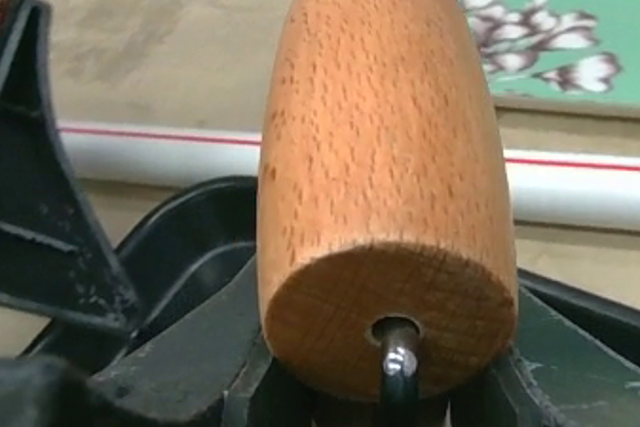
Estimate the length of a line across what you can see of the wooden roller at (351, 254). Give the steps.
Physical size ~ 2.7 cm
Opposite edges: (256, 259), (512, 247)
Apparent size = sqrt((512 - 256)**2 + (259 - 247)**2) = 256 px
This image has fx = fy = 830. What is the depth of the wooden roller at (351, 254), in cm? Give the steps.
Depth = focal length * physical size / apparent size = 830 * 2.7 / 256 = 8.8 cm
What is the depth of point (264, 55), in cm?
41.4
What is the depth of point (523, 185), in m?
0.283
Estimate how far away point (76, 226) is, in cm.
28.6
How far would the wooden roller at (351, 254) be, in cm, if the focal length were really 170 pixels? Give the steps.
Depth = focal length * physical size / apparent size = 170 * 2.7 / 256 = 1.8 cm
